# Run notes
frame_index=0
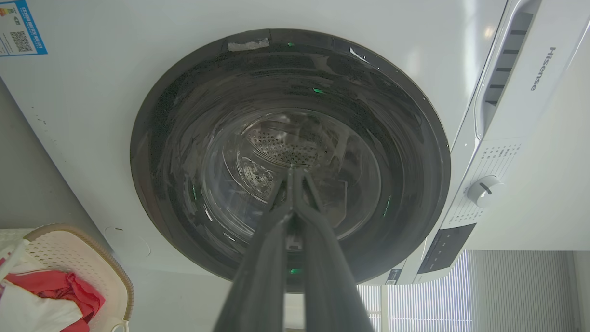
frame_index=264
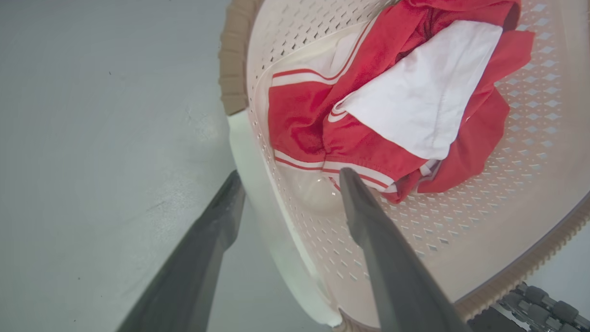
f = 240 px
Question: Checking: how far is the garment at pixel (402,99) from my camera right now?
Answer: 0.231 metres.

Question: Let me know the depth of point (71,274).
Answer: 0.234 metres.

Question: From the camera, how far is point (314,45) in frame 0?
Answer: 0.264 metres.

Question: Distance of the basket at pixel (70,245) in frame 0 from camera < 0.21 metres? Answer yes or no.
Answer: No.

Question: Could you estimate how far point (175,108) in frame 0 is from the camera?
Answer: 0.321 metres.

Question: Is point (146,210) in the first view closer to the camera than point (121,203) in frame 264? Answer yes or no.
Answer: No.

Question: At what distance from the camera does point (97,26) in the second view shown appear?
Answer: 0.209 metres.

